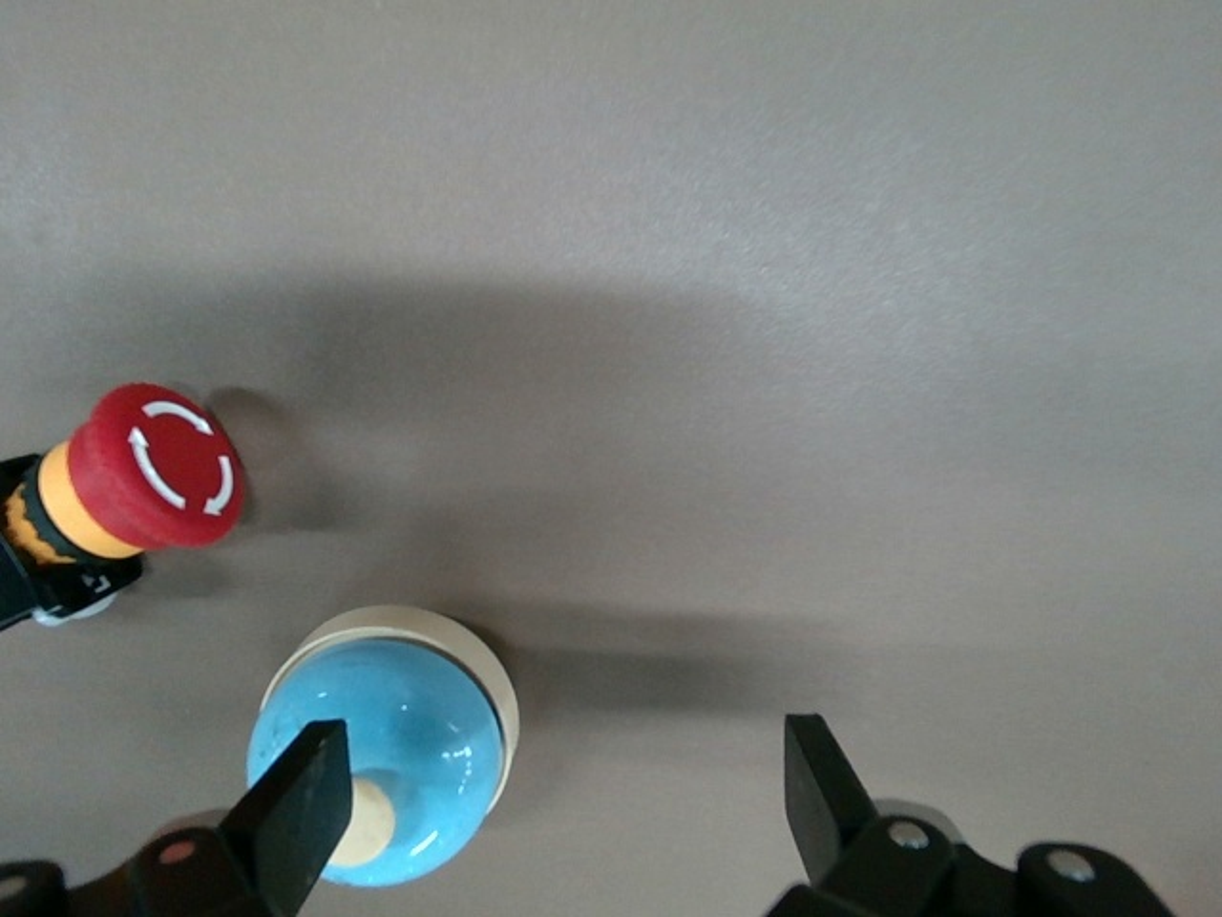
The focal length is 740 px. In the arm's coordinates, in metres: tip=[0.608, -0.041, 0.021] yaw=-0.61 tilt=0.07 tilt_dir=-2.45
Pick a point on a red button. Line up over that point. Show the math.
Red button: at (136, 472)
Where the gripper would land: (574, 670)
Offset right in the image: about -0.086 m
Offset up in the image: about 0.060 m
Image right, in the arm's axes = (cos(yaw), sin(yaw)) = (cos(-0.61), sin(-0.61)) = (0.820, -0.573)
Image up, in the arm's axes = (-sin(yaw), cos(yaw)) = (0.573, 0.820)
Move = offset right * image right + offset up * image up = -0.086 * (0.820, -0.573) + 0.060 * (0.573, 0.820) = (-0.036, 0.098) m
New position = tip + move = (0.608, -0.041) + (-0.036, 0.098) = (0.572, 0.057) m
Length of the move = sqrt((-0.036)^2 + 0.098^2) = 0.104 m
Lined up already (within 0.02 m)? 0.104 >= 0.02, so no
